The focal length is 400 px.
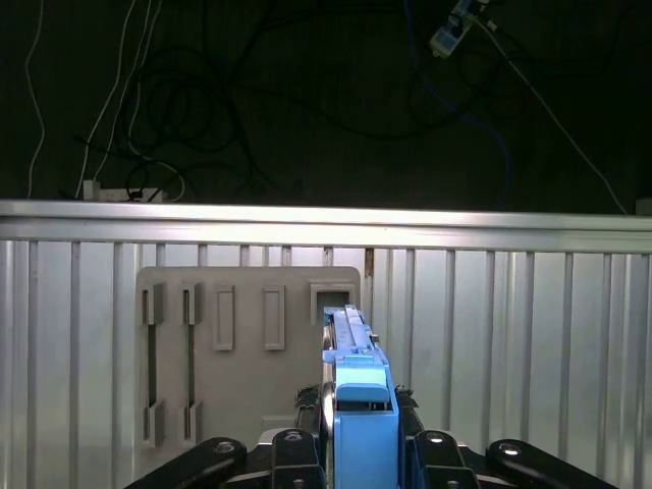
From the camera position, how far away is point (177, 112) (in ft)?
3.94

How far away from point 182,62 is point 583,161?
1264mm

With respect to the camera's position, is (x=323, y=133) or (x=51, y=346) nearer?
(x=51, y=346)

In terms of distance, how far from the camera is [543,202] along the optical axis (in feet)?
4.08

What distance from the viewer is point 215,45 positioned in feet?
3.93

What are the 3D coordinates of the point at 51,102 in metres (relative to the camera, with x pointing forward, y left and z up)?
(1.197, 0.824, 0.443)

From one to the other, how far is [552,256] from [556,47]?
1155mm

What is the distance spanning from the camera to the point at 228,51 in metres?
1.20

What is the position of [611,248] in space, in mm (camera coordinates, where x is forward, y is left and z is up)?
(395, -284, 2)

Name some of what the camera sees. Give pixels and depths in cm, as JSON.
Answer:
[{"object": "ribbed aluminium tabletop", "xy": [530, 336], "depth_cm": 39.5}, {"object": "disk", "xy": [328, 405], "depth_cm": 13.4}]

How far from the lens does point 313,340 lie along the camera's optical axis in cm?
37.6

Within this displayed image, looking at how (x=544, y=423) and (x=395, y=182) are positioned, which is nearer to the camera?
(x=544, y=423)

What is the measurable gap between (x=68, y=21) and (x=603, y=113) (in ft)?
5.44

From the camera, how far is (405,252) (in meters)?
0.39

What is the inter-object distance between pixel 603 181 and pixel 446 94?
0.57m

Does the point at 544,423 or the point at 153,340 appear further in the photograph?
the point at 544,423

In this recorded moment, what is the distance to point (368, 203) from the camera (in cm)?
122.5

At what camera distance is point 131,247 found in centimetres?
37.8
